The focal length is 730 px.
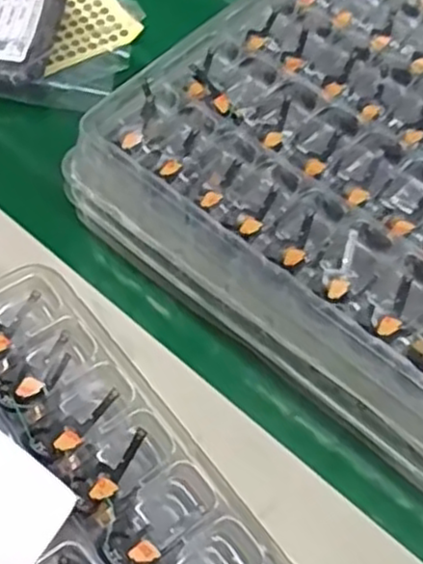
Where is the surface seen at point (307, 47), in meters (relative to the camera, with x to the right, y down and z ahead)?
(0.050, -0.124, 0.398)

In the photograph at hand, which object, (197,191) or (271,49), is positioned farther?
(271,49)

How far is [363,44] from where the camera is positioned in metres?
0.404

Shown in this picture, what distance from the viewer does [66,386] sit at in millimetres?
286

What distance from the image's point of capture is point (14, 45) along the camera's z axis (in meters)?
0.428

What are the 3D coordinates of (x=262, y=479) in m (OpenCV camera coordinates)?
(0.021, 0.086, 0.323)

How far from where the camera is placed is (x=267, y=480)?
323mm

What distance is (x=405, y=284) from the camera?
32.5 centimetres

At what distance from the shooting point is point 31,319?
29.7 cm

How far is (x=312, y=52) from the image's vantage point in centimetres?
39.7

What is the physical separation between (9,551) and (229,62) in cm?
26.3

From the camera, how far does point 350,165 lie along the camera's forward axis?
14.06 inches

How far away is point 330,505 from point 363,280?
9.7 centimetres

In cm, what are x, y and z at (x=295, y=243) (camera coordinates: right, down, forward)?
(3.6, -1.7, 33.2)

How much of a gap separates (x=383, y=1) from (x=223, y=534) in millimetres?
306

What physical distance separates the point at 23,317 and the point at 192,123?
0.427 feet

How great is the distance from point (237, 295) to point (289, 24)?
16.7cm

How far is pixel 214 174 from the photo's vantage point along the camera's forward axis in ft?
1.136

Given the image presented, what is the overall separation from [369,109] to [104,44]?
185mm

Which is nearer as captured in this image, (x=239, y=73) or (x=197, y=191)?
(x=197, y=191)
